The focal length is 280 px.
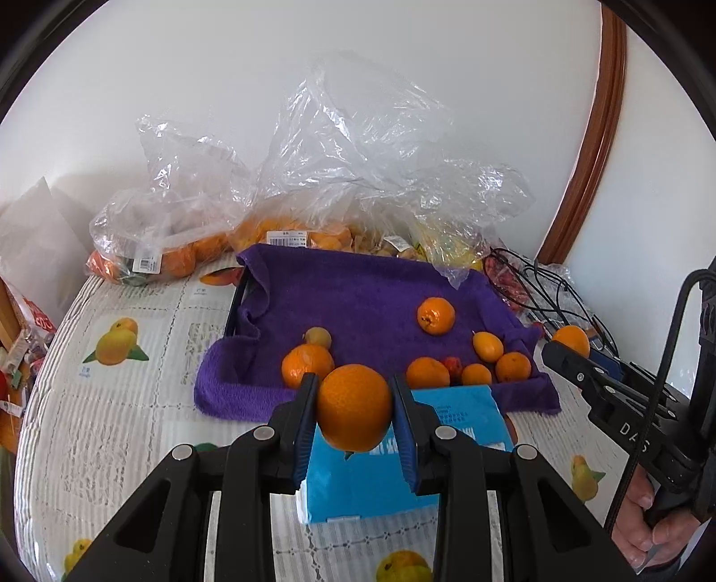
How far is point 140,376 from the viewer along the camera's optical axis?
0.640 feet

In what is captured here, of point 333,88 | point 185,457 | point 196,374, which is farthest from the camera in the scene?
point 333,88

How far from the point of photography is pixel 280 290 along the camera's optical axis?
317mm

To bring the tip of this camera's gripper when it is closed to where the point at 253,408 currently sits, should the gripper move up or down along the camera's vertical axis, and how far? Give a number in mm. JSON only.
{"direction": "down", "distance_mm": 37}

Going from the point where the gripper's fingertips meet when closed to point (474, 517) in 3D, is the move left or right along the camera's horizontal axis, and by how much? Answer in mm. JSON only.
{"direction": "right", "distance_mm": 27}

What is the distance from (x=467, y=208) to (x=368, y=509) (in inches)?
10.82

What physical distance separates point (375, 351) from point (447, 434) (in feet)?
0.679

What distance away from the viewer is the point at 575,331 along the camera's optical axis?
14.7cm

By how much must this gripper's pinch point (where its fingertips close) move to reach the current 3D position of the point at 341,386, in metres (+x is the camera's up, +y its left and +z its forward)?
(0.006, 0.004, -0.030)

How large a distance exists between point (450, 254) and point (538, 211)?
439mm

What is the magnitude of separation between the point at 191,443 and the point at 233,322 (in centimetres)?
11.6

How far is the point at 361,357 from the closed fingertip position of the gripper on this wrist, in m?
0.141

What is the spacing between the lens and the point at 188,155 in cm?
19.1

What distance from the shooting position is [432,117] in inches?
10.34

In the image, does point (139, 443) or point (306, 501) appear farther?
point (139, 443)

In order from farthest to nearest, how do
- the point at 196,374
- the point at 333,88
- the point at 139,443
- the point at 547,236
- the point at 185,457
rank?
the point at 547,236, the point at 333,88, the point at 196,374, the point at 139,443, the point at 185,457

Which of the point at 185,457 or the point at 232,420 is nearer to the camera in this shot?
the point at 185,457

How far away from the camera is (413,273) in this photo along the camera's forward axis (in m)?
0.378

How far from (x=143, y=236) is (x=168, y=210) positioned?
4.9cm

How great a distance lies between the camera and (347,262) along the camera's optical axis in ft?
1.164

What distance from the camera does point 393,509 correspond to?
0.124m

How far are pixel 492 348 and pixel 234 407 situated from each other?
269 millimetres

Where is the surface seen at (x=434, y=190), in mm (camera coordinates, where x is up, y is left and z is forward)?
(136, -91, 281)

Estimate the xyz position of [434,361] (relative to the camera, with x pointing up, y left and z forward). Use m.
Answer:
(-0.047, -0.075, 0.244)

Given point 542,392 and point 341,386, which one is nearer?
point 341,386

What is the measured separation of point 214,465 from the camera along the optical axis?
6.5 centimetres

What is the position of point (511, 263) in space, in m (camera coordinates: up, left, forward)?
(0.085, -0.283, 0.430)
